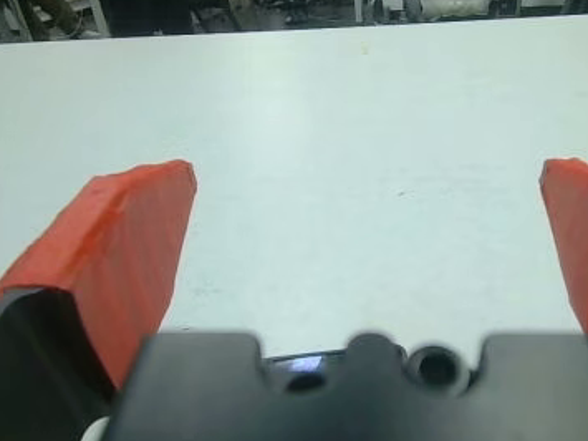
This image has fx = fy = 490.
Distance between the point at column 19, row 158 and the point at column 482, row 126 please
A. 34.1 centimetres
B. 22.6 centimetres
A
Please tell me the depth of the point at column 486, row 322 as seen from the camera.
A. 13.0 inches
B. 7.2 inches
B
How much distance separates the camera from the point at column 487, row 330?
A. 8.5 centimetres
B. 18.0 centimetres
B
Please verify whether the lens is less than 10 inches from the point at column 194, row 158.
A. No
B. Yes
A
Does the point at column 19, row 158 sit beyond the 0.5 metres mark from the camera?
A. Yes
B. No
B
